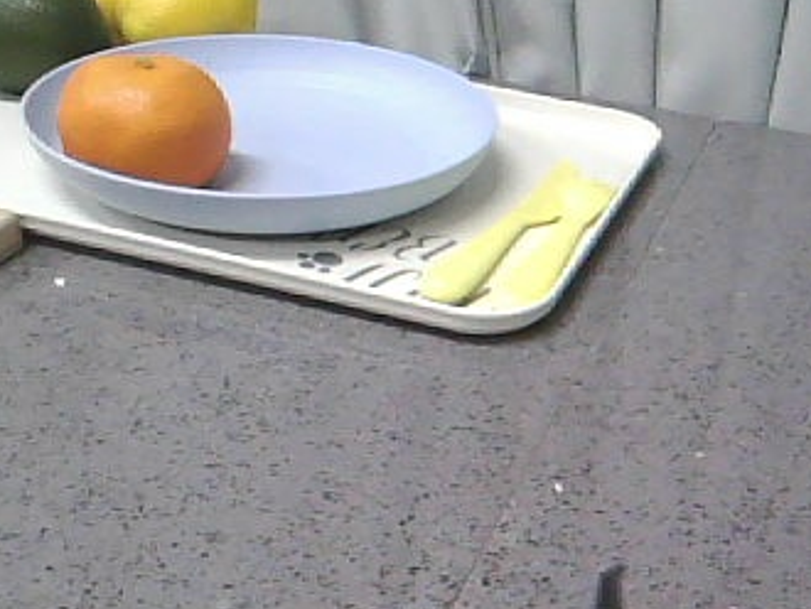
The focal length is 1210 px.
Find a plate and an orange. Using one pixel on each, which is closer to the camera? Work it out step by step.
Plate: at (355, 131), depth ≈ 66.3 cm
Orange: at (146, 116), depth ≈ 51.8 cm
Comparison: 51.8 < 66.3
Closer to the camera: orange
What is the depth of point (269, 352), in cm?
46.3
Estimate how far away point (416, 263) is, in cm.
53.2
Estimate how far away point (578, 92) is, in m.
0.765
